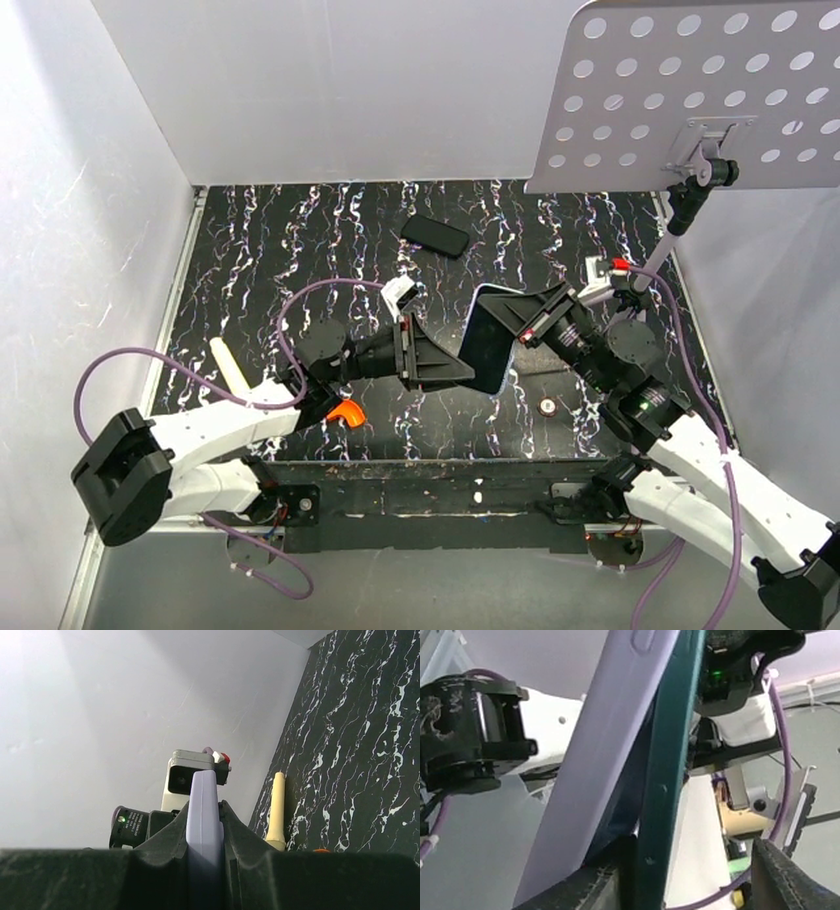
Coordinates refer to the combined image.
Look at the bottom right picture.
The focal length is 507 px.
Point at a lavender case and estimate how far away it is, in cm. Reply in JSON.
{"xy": [625, 640], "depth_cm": 9.0}
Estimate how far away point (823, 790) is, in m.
3.100
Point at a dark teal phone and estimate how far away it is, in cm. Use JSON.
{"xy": [673, 744], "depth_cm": 10.4}
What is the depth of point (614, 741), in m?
0.098
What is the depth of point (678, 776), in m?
0.106
